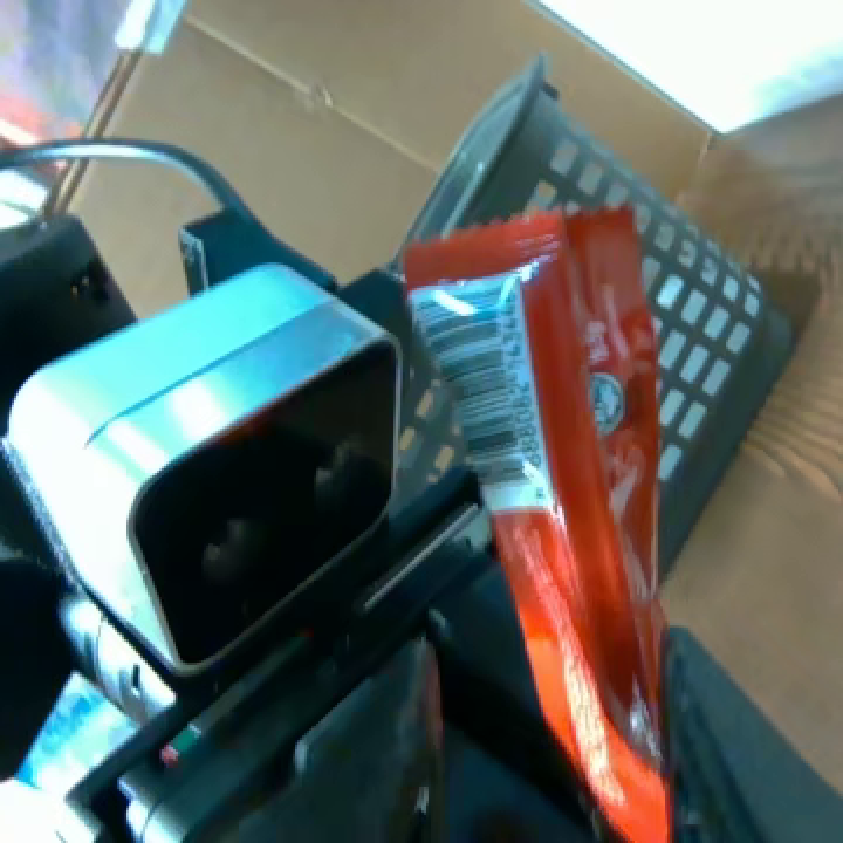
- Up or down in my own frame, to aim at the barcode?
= up
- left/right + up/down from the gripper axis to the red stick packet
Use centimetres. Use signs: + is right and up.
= [+0.0, +5.3]
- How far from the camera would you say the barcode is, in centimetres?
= 7.2
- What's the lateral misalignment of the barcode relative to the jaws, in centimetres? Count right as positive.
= -0.6
